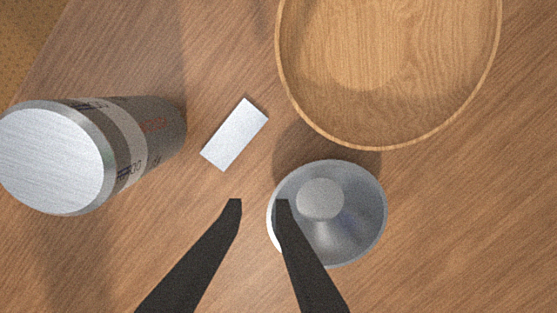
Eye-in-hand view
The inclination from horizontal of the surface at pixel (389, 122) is 45 degrees.
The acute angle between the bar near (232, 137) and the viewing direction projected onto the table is 45 degrees.
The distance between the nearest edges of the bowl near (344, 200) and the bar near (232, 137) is 2 inches.
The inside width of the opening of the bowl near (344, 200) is 4 inches.
